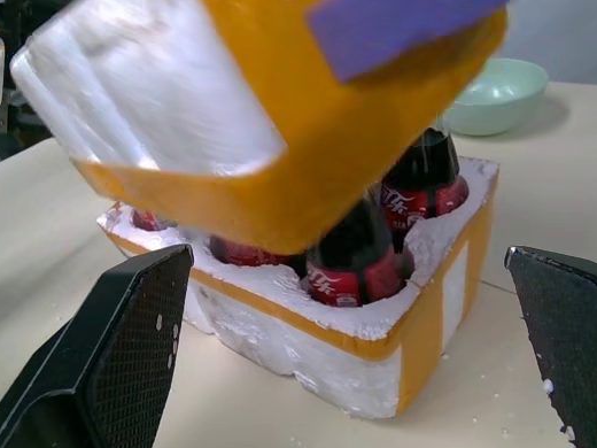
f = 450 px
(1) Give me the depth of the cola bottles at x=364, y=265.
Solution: About 0.225 m.
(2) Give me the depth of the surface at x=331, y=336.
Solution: About 0.224 m.
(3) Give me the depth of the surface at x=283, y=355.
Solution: About 0.276 m.
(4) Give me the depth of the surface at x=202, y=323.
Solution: About 0.337 m.
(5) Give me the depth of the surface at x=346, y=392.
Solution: About 0.251 m.
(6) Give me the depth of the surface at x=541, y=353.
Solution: About 0.089 m.
